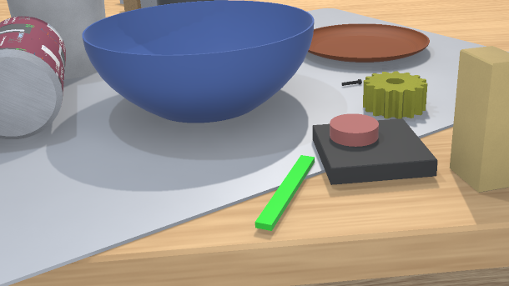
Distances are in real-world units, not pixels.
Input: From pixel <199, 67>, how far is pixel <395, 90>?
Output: 14.4 cm
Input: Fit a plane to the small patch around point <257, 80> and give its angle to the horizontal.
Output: 65 degrees
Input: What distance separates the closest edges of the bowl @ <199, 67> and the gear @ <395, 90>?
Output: 4.7 cm
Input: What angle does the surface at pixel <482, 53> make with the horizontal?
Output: 1 degree
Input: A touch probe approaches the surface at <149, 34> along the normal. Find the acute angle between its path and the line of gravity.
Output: 67 degrees
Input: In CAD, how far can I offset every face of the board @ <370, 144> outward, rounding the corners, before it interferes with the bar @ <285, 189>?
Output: 0.4 cm
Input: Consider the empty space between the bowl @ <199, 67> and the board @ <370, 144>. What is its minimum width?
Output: 4.1 cm
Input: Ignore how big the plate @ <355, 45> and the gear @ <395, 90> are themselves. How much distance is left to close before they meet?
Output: 6.7 cm
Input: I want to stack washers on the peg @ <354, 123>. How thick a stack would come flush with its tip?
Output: 0.9 cm
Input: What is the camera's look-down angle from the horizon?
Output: 26 degrees
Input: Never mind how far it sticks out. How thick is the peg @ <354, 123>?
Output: 3.1 cm
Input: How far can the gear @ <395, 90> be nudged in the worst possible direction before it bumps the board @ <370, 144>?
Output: 2.2 cm
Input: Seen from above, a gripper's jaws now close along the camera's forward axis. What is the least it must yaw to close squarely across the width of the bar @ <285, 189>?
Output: 68 degrees
